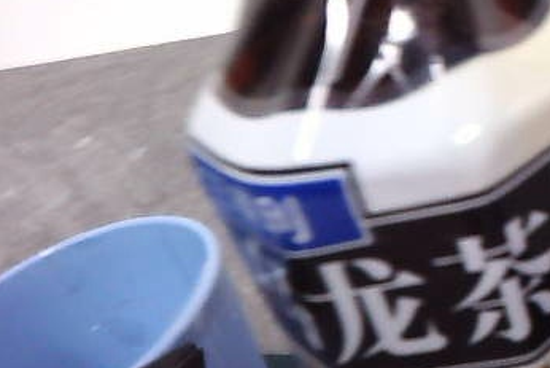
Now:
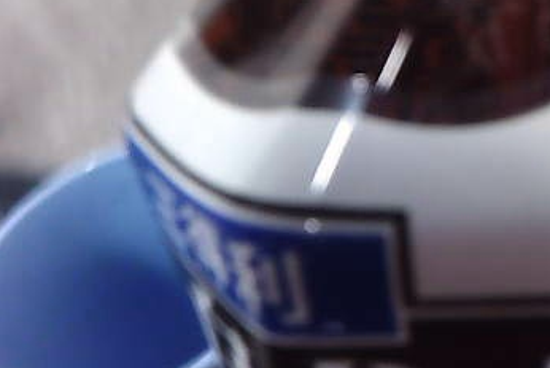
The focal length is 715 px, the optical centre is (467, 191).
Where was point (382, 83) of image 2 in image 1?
moved
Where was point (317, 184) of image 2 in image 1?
moved
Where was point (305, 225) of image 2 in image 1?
moved
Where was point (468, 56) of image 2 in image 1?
moved
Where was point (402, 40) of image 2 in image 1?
moved
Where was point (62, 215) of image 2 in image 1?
out of view
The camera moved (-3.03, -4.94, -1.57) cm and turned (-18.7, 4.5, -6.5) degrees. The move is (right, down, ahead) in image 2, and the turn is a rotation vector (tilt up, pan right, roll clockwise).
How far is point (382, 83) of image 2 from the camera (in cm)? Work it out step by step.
Match in image 1: it moved, so can't triangulate
Estimated depth ~ 6.1 cm
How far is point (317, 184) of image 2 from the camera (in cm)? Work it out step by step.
Match in image 1: it moved, so can't triangulate
Estimated depth ~ 5.5 cm
